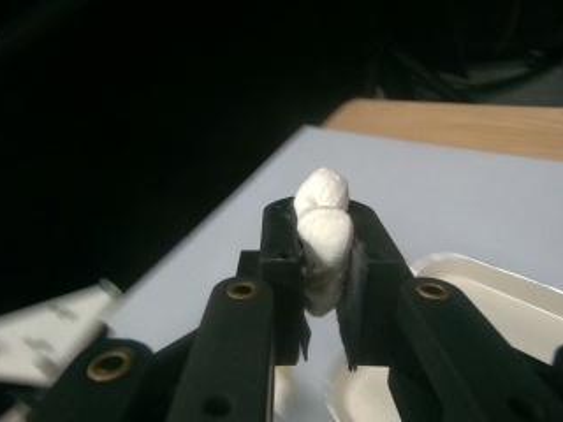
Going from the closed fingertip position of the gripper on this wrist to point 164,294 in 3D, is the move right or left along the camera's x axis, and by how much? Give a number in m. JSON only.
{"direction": "left", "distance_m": 0.155}

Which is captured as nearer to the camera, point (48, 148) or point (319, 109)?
point (48, 148)

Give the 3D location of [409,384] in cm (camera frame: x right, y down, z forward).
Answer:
(2.4, 3.3, 7.3)

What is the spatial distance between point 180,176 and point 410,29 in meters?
1.024

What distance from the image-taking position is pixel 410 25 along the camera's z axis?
135.7 cm

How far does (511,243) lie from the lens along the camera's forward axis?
11.61 inches

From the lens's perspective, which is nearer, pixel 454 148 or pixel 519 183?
pixel 519 183

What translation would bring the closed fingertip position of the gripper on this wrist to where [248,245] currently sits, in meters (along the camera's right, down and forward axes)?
(-0.047, 0.035, 0.351)

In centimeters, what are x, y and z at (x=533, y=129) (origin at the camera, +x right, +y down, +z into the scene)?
(25.6, -8.3, 38.9)

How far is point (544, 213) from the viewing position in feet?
0.977

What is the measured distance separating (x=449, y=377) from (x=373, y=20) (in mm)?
1453

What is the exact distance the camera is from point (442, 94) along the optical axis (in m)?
1.419

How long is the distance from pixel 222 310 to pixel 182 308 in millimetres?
400

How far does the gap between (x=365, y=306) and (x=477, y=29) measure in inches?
60.79

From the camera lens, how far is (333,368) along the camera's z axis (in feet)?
0.969

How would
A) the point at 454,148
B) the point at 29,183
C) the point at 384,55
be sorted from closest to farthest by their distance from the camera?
the point at 454,148 → the point at 29,183 → the point at 384,55

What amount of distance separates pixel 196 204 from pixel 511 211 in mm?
715

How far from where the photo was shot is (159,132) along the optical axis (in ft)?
2.768

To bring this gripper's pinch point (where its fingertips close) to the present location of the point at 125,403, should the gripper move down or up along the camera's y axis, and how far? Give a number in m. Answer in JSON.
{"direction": "down", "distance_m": 0.020}

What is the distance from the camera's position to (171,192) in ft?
2.880

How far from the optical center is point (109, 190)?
81.3 cm

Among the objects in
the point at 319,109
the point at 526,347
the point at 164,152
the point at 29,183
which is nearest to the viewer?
the point at 526,347

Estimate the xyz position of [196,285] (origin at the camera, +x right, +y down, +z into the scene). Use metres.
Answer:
(-0.102, 0.090, 0.458)

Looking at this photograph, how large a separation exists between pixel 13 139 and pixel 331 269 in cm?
84.3

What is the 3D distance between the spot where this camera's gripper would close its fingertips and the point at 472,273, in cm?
22.0

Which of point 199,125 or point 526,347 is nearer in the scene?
point 526,347

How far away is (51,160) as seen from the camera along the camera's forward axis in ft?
2.489
